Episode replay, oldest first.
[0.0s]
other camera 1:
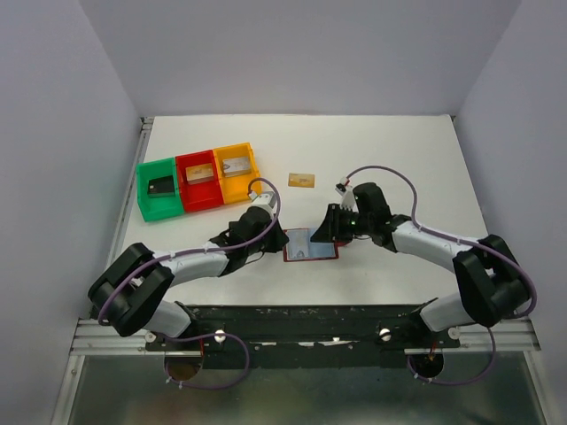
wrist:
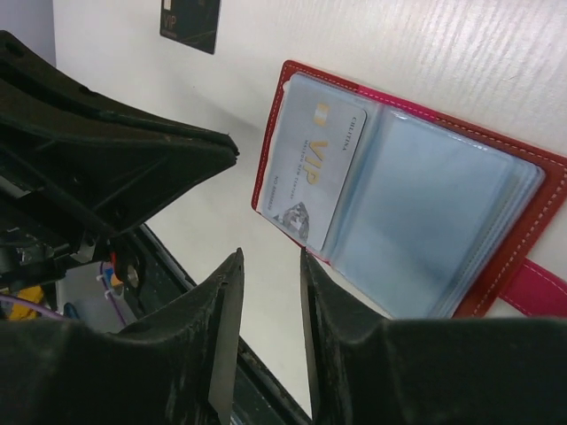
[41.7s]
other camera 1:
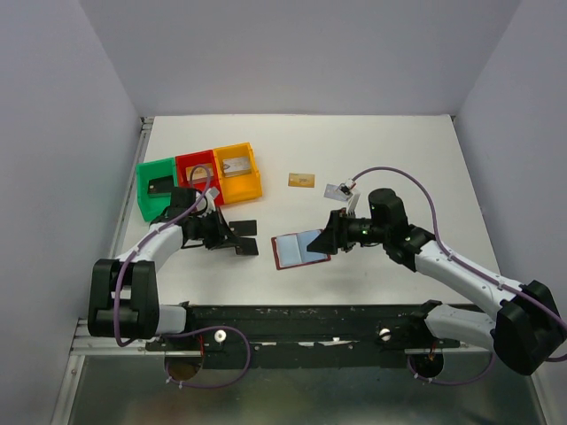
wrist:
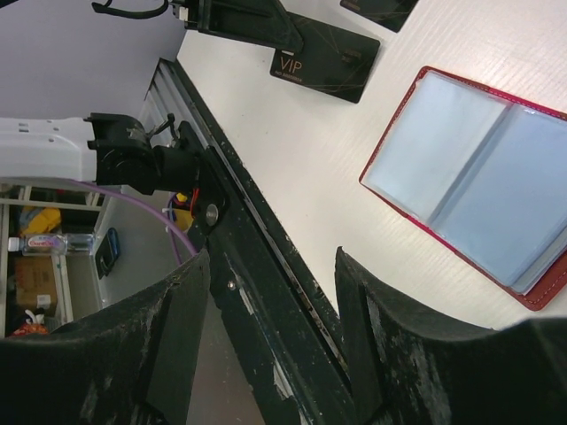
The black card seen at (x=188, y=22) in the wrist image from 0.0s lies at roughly 27 cm from the camera.
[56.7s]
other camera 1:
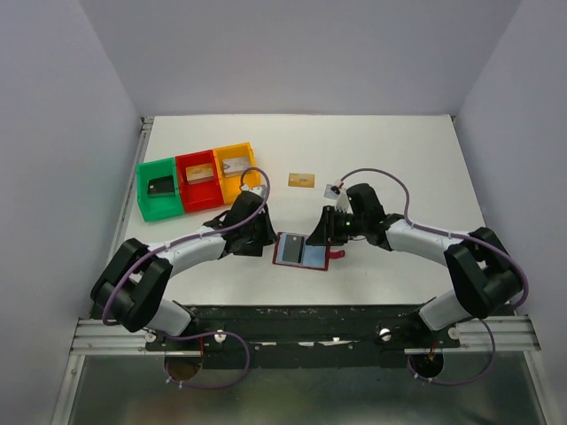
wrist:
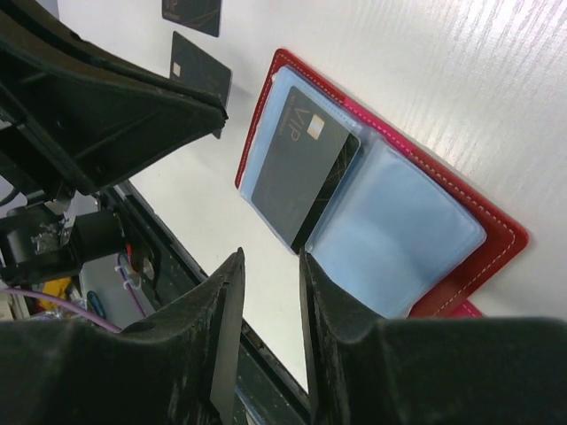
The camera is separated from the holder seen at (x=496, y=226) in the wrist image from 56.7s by 13 cm.
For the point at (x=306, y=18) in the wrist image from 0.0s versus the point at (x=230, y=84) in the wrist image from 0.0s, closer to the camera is the point at (x=306, y=18) in the wrist image from 0.0s.
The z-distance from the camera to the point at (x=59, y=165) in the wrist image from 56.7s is 18 cm.
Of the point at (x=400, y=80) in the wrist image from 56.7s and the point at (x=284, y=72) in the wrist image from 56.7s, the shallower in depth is the point at (x=400, y=80) in the wrist image from 56.7s.
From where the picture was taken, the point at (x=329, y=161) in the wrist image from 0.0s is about 19 cm away.
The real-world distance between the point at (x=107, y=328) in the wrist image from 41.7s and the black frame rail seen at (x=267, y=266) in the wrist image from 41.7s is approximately 32 cm.
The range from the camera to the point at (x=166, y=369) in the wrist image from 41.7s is 9 cm.
